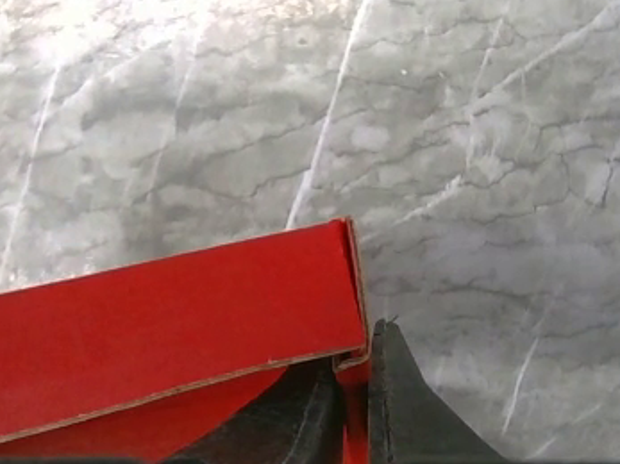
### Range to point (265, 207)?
19.8 centimeters

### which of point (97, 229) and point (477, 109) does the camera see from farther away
point (97, 229)

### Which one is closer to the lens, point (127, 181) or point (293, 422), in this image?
point (293, 422)

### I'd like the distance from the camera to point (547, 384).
19.3 centimeters

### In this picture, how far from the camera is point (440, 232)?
19.0 centimeters

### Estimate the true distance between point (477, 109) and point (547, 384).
8.0 centimeters

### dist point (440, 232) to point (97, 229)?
9.9 centimeters

